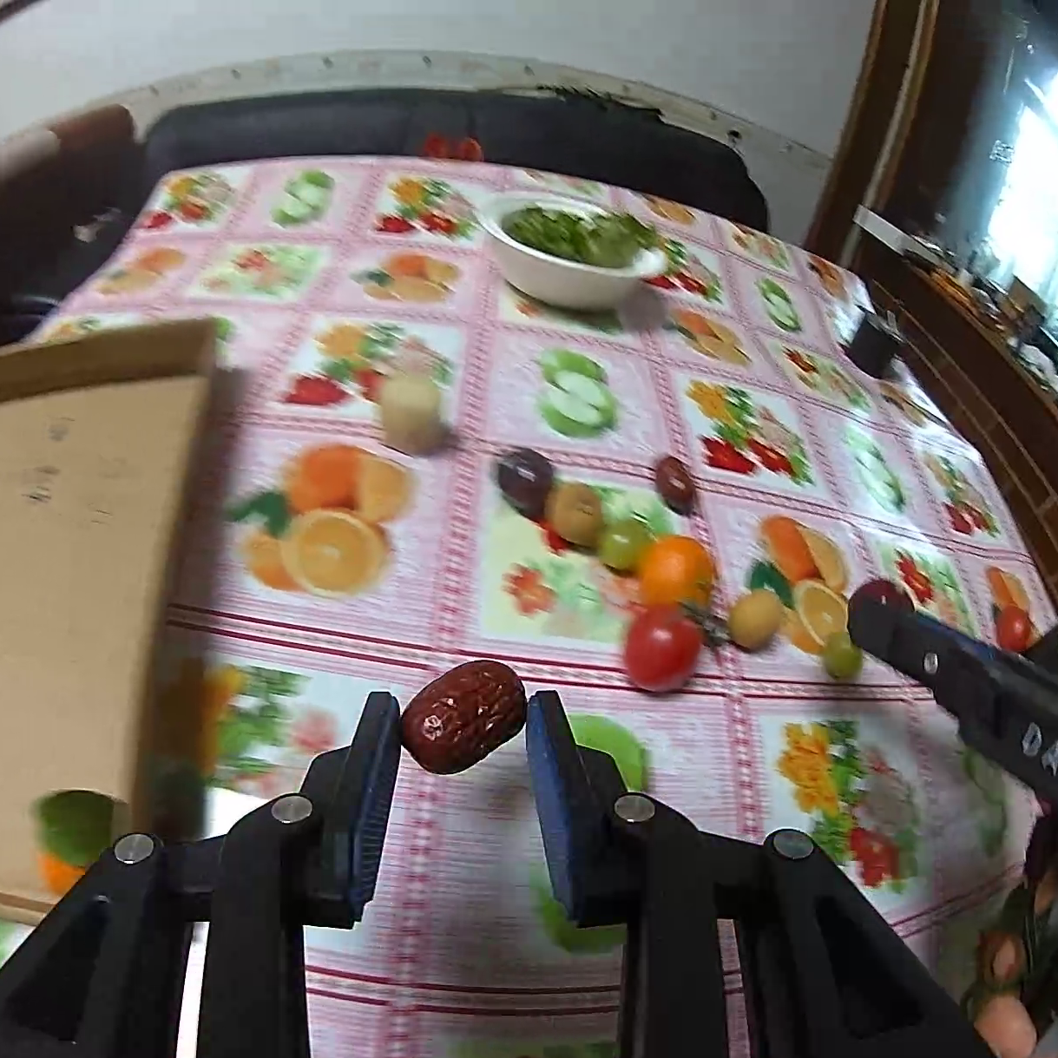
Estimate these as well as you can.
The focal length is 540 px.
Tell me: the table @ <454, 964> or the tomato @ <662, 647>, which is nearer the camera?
table
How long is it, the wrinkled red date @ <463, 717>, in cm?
3.2
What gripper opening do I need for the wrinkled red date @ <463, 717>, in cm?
2.2
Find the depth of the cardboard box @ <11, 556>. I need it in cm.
18.8
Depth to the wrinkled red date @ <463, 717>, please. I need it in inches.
4.6
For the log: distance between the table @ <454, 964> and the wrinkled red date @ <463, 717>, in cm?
9.1
